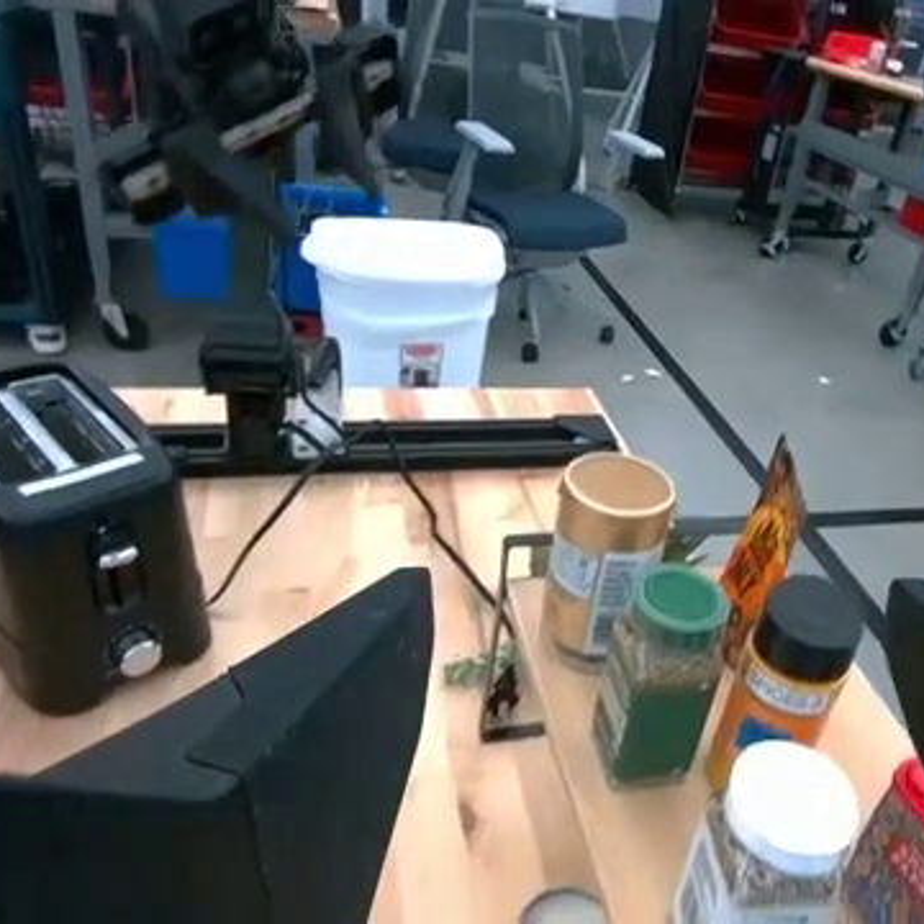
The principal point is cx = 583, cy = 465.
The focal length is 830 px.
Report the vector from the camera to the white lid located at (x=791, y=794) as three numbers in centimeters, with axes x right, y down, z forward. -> (7.0, 11.2, 28.4)
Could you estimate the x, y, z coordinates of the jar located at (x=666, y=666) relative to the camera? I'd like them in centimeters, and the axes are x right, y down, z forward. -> (3.4, 8.6, 35.9)
